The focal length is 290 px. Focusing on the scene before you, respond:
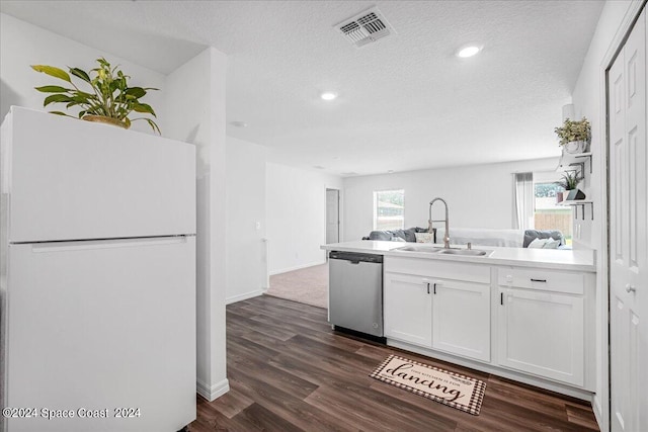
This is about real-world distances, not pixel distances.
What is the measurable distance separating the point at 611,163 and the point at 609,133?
0.18 m

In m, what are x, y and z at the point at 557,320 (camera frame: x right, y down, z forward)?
(1.59, 0.71, 1.98)

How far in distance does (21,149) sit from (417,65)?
2372 mm

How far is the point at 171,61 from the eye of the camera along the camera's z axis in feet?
7.15

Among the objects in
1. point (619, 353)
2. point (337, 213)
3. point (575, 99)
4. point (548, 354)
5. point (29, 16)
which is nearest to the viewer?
point (619, 353)

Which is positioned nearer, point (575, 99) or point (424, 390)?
point (424, 390)

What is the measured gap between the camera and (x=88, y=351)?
1.32m

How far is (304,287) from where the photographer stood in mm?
5082

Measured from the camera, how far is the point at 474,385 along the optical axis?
209 cm

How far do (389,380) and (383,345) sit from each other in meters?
0.62

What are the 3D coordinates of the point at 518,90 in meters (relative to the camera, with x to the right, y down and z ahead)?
(1.81, -1.16, 2.69)

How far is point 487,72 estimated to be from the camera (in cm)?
234

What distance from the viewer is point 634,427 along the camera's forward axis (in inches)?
46.9

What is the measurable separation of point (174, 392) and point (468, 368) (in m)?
2.13

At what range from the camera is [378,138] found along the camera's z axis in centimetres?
434

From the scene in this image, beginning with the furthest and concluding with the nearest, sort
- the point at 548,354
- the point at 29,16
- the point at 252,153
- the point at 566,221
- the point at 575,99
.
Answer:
the point at 566,221 → the point at 252,153 → the point at 575,99 → the point at 548,354 → the point at 29,16

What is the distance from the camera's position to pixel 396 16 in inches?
66.5

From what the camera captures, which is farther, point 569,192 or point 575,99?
point 575,99

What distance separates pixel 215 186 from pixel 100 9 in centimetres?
116

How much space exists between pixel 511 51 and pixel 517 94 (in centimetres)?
91

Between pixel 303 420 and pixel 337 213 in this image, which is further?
pixel 337 213

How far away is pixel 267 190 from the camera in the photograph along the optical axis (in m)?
6.14

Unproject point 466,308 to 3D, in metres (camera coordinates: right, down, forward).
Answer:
(1.14, 0.74, 2.33)
